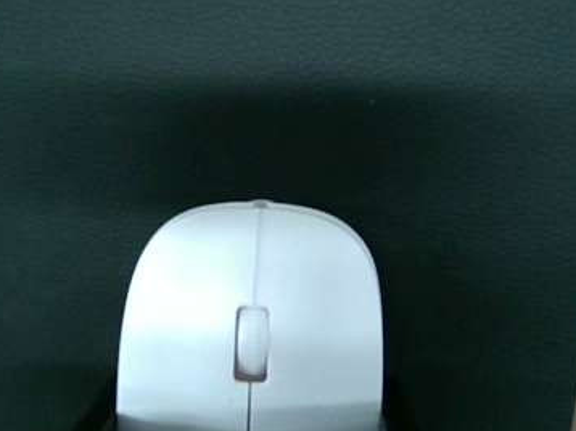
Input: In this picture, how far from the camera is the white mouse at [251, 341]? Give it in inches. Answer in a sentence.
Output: From the lens, the white mouse at [251, 341] is about 5.2 inches away.
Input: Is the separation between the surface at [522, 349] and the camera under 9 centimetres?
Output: no
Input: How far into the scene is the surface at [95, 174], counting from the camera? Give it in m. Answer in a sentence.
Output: The estimated depth of the surface at [95, 174] from the camera is 0.149 metres.
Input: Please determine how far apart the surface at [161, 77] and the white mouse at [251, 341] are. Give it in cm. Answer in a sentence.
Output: A string stretched from the surface at [161, 77] to the white mouse at [251, 341] would measure 6.2 centimetres.
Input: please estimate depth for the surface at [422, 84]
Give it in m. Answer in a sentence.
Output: The surface at [422, 84] has a depth from the camera of 0.140 metres.
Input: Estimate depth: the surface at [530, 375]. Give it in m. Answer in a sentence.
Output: The estimated depth of the surface at [530, 375] from the camera is 0.161 metres.
